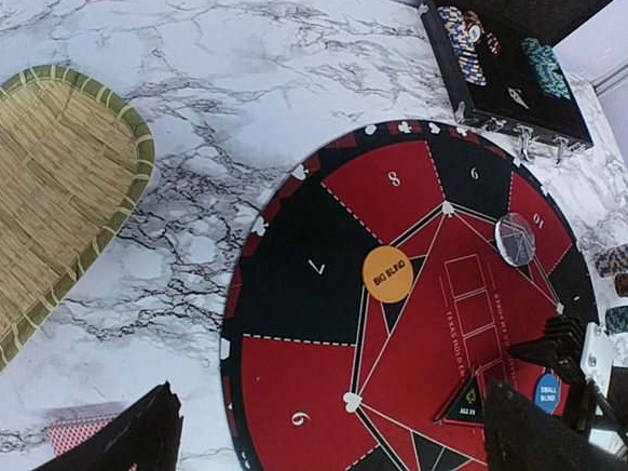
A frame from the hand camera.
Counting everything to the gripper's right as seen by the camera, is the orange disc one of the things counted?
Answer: yes
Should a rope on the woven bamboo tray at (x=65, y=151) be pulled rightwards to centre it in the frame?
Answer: yes
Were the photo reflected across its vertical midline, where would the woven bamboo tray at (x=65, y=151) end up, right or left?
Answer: right
